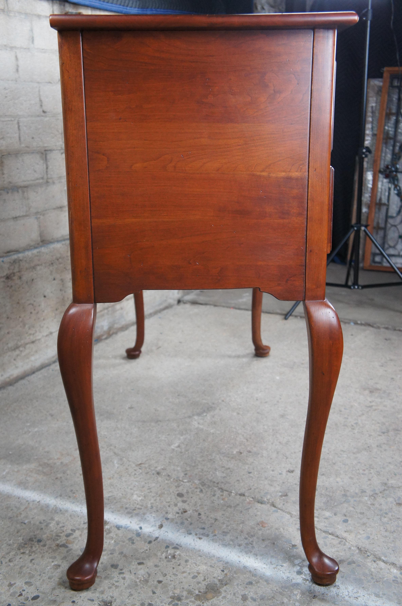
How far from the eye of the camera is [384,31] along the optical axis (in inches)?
119

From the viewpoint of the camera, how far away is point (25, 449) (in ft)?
4.55

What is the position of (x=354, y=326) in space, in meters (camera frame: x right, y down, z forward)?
(0.66, 0.10, 2.28)

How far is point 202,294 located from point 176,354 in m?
0.82

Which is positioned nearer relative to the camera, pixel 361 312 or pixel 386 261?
pixel 361 312

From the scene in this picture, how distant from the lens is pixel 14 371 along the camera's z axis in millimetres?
1759

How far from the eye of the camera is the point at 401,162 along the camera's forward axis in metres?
3.16

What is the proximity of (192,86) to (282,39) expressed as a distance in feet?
0.50

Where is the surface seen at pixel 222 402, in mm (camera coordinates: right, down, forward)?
(66, 304, 1620)

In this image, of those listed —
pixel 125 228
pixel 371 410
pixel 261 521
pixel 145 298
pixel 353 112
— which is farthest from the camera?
pixel 353 112

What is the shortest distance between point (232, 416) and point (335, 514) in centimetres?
47

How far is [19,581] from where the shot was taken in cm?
96

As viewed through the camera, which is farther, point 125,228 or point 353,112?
point 353,112

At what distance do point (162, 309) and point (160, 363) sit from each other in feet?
2.04

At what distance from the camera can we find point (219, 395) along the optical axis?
5.46 feet

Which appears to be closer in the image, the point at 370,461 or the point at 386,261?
the point at 370,461

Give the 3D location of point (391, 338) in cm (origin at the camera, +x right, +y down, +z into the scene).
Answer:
(76, 14, 214)

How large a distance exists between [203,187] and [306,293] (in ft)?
0.82

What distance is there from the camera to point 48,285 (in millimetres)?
1863

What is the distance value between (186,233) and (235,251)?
86 mm

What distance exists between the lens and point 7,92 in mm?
1611

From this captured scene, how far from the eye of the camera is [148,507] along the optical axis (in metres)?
1.16

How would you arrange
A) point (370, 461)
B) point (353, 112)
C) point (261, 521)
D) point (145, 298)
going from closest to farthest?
point (261, 521)
point (370, 461)
point (145, 298)
point (353, 112)
